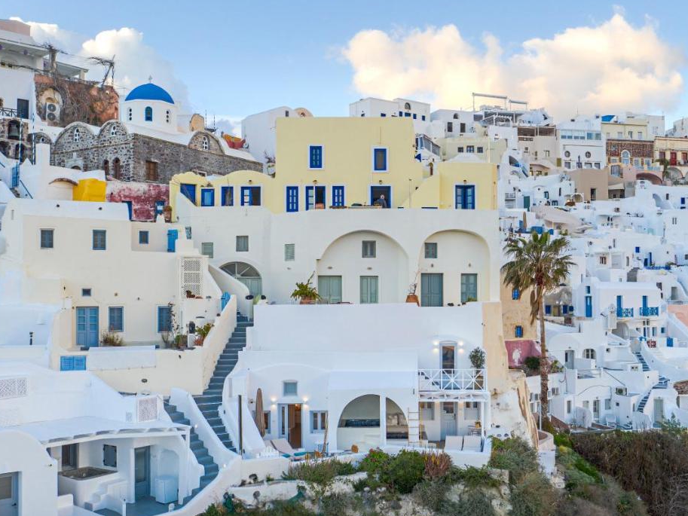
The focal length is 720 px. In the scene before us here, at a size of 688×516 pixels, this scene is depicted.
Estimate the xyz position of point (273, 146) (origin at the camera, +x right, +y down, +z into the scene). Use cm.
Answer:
(-469, -741, 4841)

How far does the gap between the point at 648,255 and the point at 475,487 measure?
4051cm

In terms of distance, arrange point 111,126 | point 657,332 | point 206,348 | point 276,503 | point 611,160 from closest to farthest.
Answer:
point 276,503 < point 206,348 < point 111,126 < point 657,332 < point 611,160

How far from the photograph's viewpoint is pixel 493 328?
78.5ft

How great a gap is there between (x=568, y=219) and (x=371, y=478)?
132 feet

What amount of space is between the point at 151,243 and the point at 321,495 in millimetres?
12733

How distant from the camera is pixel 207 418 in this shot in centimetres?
1986

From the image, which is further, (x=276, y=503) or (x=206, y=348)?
(x=206, y=348)

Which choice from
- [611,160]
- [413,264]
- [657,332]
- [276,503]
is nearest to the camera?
[276,503]

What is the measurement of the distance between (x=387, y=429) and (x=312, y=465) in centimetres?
438

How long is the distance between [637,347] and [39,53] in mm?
41812

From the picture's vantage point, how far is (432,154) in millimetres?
59412

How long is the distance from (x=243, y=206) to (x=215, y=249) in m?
2.02

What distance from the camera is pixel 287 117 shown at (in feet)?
92.1

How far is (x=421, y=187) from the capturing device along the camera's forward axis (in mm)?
28289

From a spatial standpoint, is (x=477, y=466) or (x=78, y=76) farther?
(x=78, y=76)

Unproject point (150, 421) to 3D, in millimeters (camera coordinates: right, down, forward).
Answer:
(-4731, 4003, 17694)

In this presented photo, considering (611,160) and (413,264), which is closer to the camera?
(413,264)

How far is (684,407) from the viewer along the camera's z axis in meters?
33.4

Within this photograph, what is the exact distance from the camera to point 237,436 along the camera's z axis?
1925cm

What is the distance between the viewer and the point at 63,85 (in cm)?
4480

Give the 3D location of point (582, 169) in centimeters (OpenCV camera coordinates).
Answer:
(2372, -882, 7112)

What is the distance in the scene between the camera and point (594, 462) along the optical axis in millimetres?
26794
